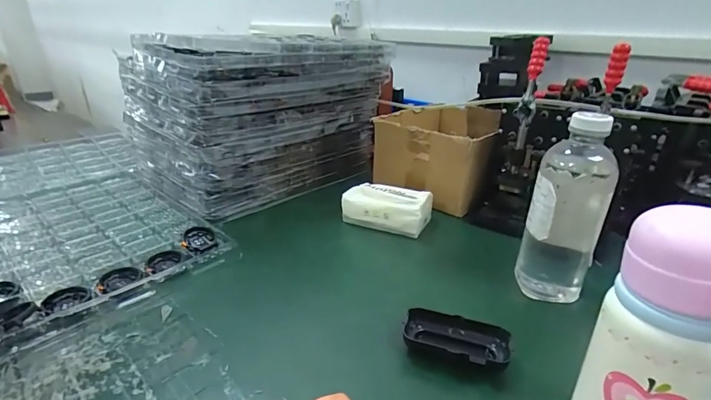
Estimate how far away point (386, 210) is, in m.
0.644
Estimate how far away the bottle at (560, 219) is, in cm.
46.6
